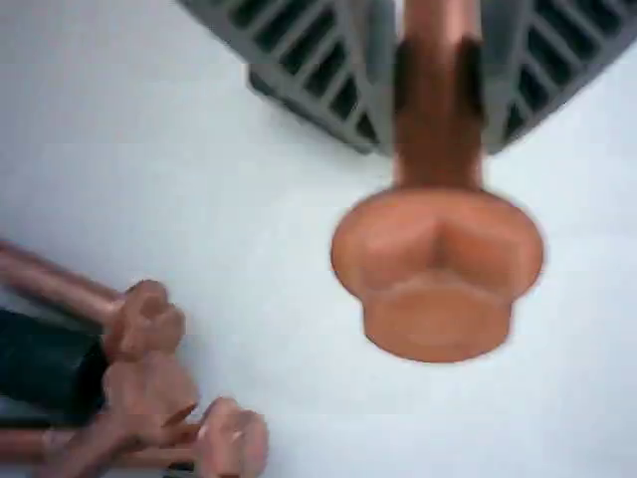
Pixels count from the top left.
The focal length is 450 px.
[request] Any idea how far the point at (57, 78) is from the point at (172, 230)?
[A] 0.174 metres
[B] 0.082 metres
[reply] [B]
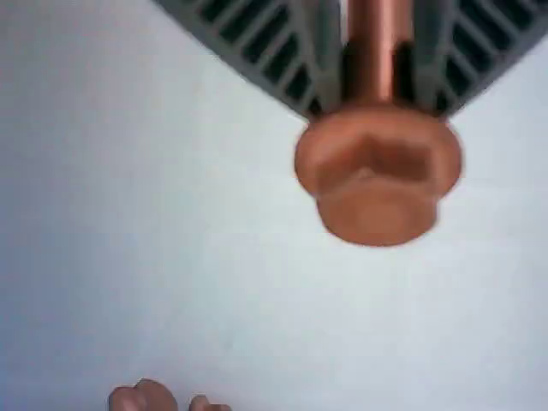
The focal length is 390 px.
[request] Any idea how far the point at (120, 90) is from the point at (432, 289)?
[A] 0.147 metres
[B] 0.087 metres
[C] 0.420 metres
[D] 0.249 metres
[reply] [D]
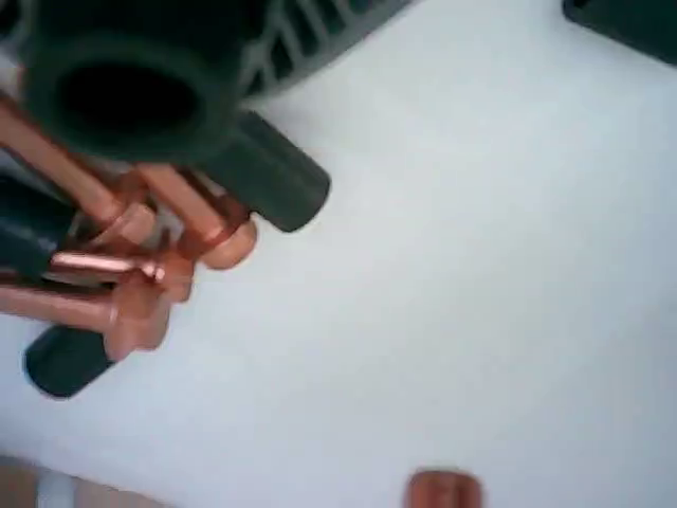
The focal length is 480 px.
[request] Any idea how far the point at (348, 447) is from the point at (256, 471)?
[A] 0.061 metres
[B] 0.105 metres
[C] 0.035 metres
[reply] [C]
